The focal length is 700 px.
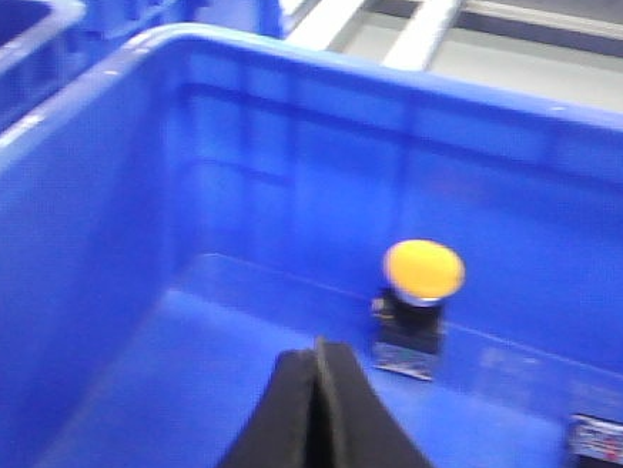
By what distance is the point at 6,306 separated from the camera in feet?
0.979

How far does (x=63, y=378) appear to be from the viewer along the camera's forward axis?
354 mm

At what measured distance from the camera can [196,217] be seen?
443mm

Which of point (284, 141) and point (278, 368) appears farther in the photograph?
point (284, 141)

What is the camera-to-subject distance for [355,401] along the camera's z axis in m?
0.094

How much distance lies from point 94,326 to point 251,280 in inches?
4.44

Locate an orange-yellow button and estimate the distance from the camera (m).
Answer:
(421, 274), 0.356 m

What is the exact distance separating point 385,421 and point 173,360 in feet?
1.081

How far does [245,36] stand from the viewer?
369 mm

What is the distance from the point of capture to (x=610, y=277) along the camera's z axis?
0.367 m

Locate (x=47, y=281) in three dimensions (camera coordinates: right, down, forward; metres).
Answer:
(-0.120, 0.022, 0.321)

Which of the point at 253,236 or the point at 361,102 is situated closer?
the point at 361,102

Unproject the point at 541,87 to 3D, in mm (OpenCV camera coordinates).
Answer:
(261, -166, 799)

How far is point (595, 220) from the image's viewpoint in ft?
1.146

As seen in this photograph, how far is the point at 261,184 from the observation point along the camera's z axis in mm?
415

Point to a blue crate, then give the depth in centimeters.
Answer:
(280,139), 38.9 centimeters

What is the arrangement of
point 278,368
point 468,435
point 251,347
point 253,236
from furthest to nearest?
1. point 253,236
2. point 251,347
3. point 468,435
4. point 278,368

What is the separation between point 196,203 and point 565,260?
0.712 ft

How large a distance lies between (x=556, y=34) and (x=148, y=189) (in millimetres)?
705
